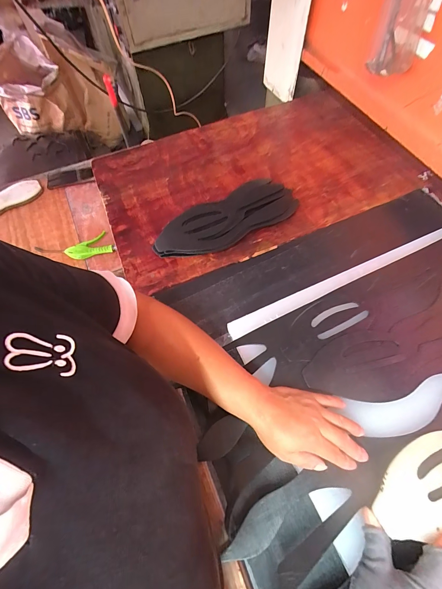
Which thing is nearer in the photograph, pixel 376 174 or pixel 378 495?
pixel 378 495

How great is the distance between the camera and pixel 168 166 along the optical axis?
2.158 ft

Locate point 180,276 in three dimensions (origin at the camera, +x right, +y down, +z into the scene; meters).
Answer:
(-0.075, -0.033, 0.524)

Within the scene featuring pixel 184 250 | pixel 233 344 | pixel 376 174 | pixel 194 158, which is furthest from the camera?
pixel 194 158

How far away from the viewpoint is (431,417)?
1.202ft

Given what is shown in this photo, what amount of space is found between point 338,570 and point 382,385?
0.21 meters

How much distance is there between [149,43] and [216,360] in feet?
5.43

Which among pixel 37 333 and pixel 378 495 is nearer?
pixel 37 333

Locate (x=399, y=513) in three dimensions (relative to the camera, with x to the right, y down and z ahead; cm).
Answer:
(19.0, 23.3, 30.4)

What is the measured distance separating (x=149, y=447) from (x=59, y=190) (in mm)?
1004

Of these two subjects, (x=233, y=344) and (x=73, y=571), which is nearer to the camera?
(x=73, y=571)

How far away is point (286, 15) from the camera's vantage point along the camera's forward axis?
27.07 inches

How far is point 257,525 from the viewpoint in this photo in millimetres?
326

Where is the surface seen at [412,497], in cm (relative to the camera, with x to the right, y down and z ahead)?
(20.9, 22.2, 31.1)

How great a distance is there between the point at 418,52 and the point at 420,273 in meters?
0.37

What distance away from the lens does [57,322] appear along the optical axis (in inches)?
7.93

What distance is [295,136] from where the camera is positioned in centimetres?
68.3

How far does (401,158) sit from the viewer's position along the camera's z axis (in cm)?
63.3

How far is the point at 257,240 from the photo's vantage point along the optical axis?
21.64 inches

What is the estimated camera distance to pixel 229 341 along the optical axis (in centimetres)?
43.0

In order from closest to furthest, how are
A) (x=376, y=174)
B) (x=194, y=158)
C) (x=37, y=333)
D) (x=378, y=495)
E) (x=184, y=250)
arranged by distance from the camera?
(x=37, y=333)
(x=378, y=495)
(x=184, y=250)
(x=376, y=174)
(x=194, y=158)

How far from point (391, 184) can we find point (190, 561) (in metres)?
0.68

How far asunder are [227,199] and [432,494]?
53.4cm
